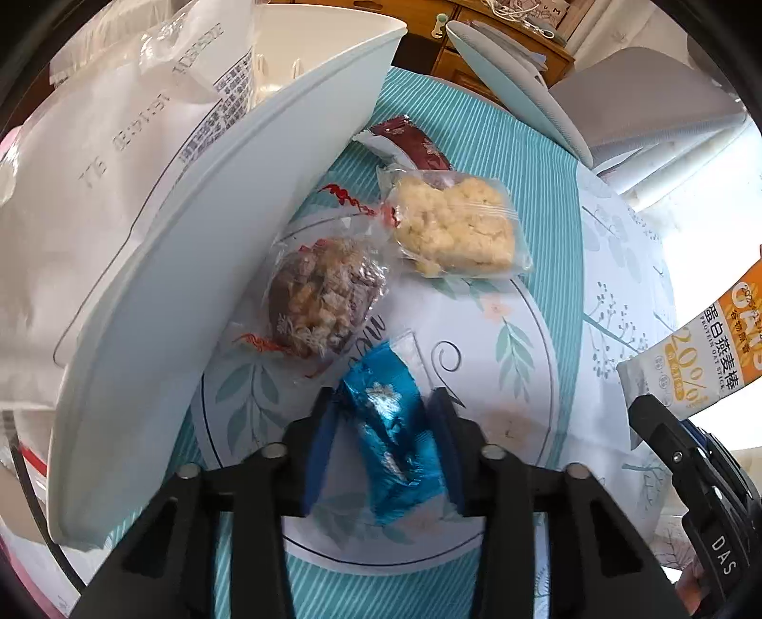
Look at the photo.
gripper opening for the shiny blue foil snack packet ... 3cm.
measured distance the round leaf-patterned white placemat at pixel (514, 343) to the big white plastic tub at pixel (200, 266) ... 16cm.
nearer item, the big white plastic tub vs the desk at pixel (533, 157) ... The big white plastic tub.
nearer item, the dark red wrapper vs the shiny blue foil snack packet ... The shiny blue foil snack packet.
